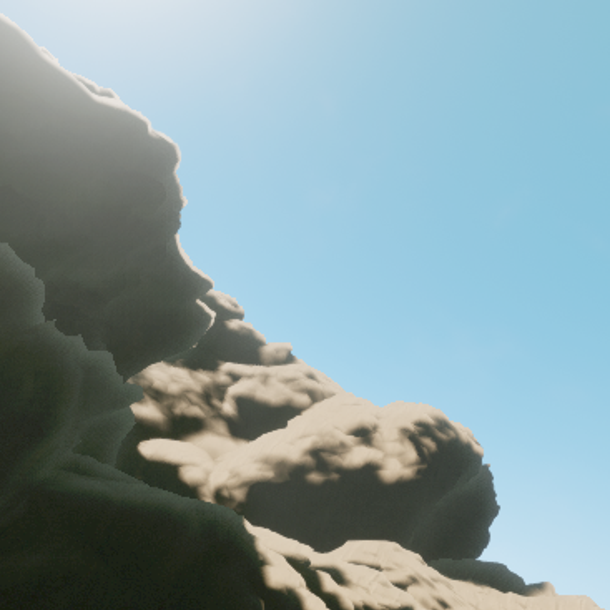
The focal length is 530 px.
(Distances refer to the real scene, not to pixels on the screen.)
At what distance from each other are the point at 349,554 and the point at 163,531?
44645 mm

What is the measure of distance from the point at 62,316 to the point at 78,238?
5883 mm

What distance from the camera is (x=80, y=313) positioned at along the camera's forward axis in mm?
41438

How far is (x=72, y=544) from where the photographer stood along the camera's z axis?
20152 millimetres

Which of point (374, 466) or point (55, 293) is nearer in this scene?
point (55, 293)

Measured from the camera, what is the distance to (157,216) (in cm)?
4728

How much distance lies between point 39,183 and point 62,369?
61.8ft

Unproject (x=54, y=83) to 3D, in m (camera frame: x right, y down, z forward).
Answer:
(-17.18, -15.30, 36.67)

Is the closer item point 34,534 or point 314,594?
point 34,534

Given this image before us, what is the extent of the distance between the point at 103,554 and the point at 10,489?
421 centimetres

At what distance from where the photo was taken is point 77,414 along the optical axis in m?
24.5

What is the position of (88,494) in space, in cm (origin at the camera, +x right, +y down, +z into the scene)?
(-827, 724, 2130)

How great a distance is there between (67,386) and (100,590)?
743cm

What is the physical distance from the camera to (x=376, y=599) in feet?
101

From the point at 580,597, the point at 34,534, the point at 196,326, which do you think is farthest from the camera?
the point at 580,597

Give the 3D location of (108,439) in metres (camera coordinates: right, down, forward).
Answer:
(-12.33, 8.43, 34.77)

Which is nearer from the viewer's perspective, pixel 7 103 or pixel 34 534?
pixel 34 534

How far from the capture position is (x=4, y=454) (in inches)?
730

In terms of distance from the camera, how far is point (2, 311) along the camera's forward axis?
19.3 m

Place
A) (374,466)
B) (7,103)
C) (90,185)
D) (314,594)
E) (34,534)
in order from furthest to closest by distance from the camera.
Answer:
(374,466), (90,185), (7,103), (314,594), (34,534)

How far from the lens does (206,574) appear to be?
75.9ft

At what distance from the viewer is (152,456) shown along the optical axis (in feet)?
263

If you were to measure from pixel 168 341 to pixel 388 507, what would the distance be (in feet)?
141
